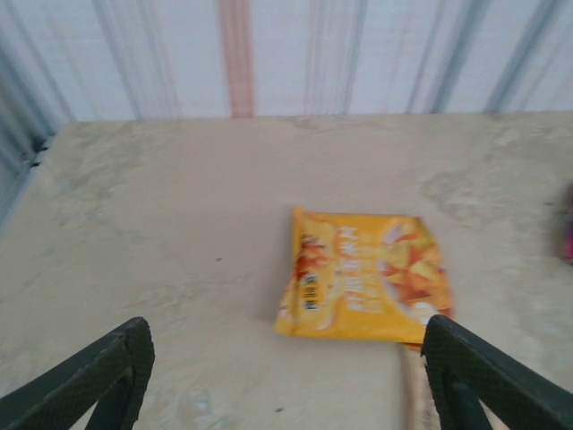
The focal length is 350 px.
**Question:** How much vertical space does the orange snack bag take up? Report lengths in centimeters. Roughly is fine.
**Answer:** 3 centimeters.

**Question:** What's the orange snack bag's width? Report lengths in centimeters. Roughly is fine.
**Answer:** 14 centimeters.

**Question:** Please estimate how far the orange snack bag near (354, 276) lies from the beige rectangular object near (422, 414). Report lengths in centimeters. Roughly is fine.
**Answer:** 11 centimeters.

